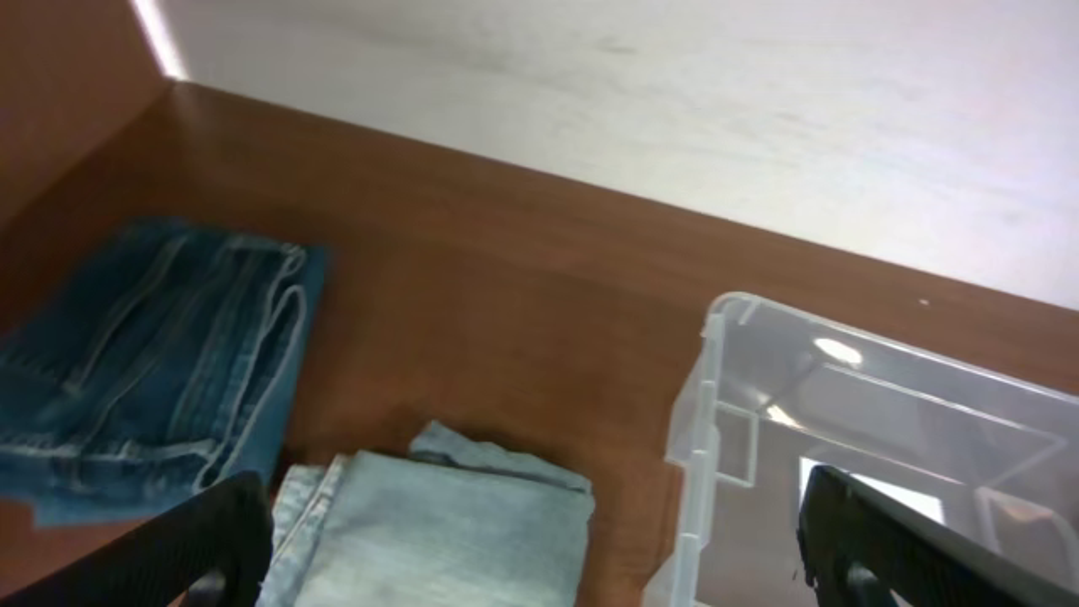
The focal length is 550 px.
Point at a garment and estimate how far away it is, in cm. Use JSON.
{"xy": [152, 361], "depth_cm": 40.3}
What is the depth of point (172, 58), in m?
0.660
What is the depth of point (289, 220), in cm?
56.7
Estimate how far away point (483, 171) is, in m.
0.652
